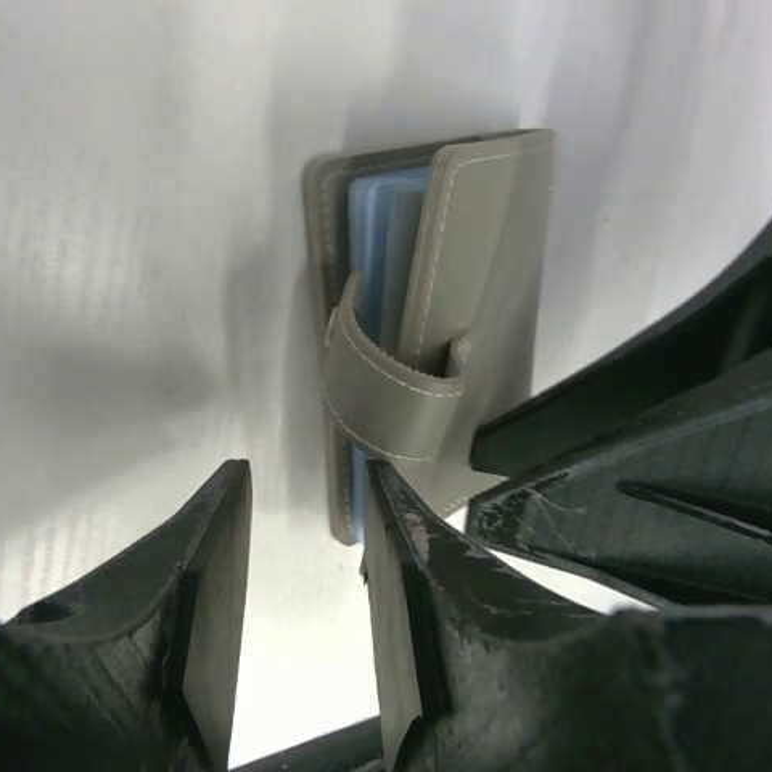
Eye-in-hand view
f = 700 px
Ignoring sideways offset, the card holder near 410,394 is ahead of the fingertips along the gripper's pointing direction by 0.009m.
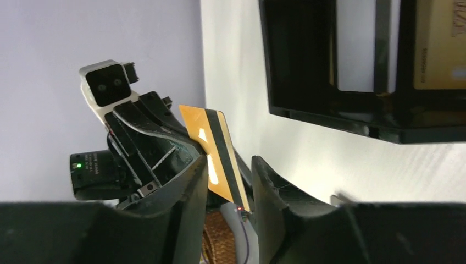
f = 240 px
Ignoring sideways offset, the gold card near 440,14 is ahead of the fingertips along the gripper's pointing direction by 0.082m.
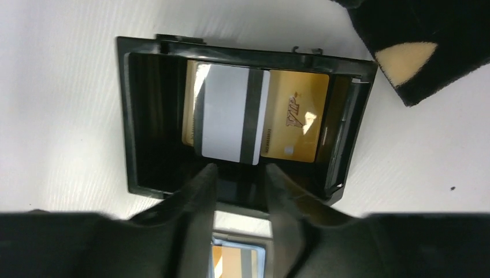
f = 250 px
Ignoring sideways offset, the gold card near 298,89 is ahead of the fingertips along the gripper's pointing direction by 0.097m.
